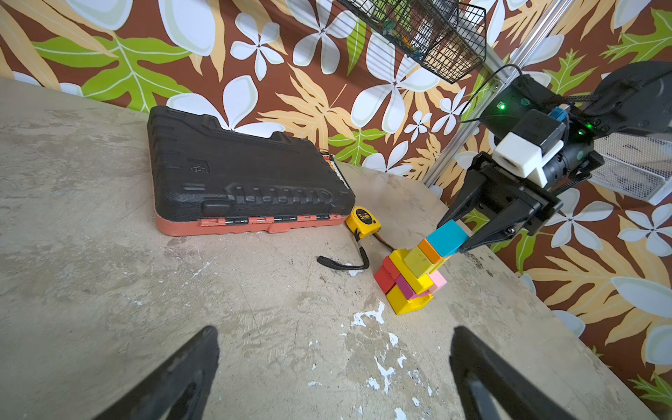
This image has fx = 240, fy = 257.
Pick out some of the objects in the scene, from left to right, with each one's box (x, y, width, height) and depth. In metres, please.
1. black tool case: [147, 106, 208, 130], 0.256 m
2. black wire basket: [339, 0, 147, 83], 0.563 m
3. yellow tape measure: [345, 206, 36, 32], 0.408 m
4. red block: [374, 266, 21, 28], 0.341 m
5. red block: [383, 256, 17, 23], 0.334 m
6. yellow block: [387, 286, 46, 29], 0.318 m
7. yellow block: [390, 249, 44, 45], 0.298 m
8. pink block: [396, 274, 34, 26], 0.306 m
9. yellow block: [403, 246, 33, 32], 0.301 m
10. orange block: [418, 238, 25, 26], 0.288 m
11. pink block: [428, 270, 19, 24], 0.323 m

